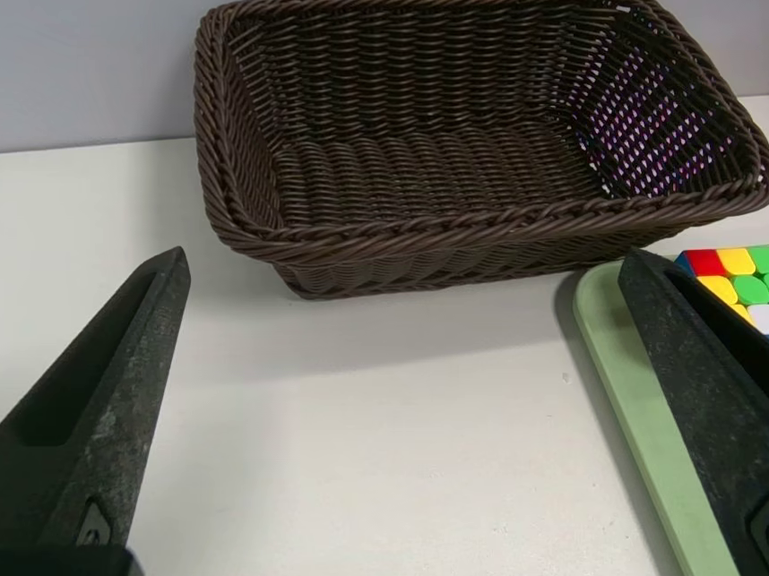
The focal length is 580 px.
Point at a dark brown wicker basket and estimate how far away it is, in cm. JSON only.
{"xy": [464, 132], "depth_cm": 43.7}
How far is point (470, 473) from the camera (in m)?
0.303
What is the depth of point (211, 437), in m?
0.310
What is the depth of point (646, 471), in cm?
29.6
